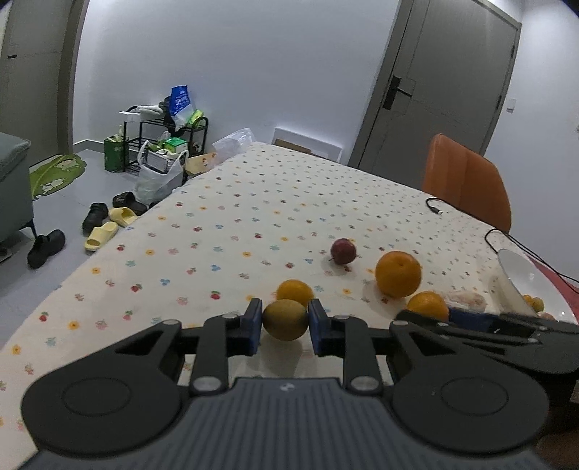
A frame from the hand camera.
To make the red fruit located at (342, 250) as far from the camera as the yellow-green fruit located at (284, 319), which way would the red fruit located at (342, 250) need to move, away from the camera or toward the camera? toward the camera
Suppose we store range-from-camera for the yellow-green fruit located at (284, 319) and the red fruit located at (342, 250). Which gets the minimum of the two ranges, the red fruit located at (342, 250) or the yellow-green fruit located at (284, 319)? the yellow-green fruit
